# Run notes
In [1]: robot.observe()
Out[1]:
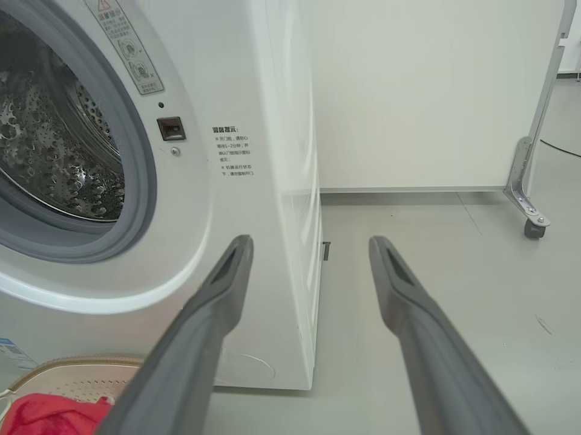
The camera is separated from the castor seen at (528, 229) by 786 millimeters.
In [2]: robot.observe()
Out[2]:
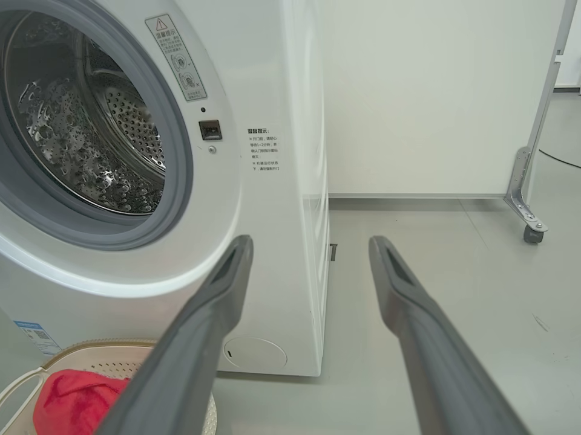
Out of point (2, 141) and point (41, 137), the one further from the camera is point (41, 137).
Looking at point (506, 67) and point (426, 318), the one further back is point (506, 67).
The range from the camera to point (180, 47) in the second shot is 294 millimeters.
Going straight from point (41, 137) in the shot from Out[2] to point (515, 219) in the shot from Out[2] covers 1290 millimeters.
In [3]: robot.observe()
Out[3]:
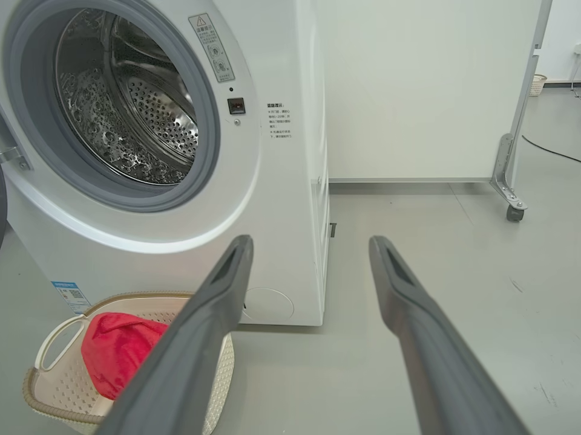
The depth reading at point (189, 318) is 74 millimeters.
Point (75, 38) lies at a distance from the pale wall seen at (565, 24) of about 3573 millimeters.
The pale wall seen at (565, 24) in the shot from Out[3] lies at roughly 2454 millimeters from the camera.
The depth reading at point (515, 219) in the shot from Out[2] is 942 millimeters.
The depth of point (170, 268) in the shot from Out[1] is 375 millimeters.
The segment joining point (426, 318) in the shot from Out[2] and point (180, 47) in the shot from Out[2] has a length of 322 millimeters.
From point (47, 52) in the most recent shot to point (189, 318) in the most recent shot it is 616 millimeters.
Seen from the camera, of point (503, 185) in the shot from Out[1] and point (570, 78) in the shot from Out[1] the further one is point (570, 78) in the shot from Out[1].
